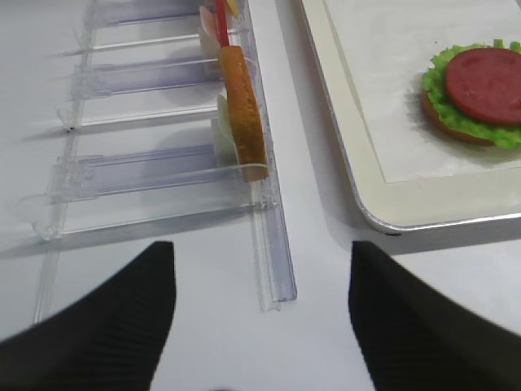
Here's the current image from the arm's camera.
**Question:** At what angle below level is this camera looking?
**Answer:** 59 degrees

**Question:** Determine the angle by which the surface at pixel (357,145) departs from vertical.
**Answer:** 89 degrees

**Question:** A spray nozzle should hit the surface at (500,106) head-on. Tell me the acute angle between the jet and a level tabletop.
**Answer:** 89 degrees

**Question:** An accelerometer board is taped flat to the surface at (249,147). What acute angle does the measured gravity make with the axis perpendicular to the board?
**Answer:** 79 degrees

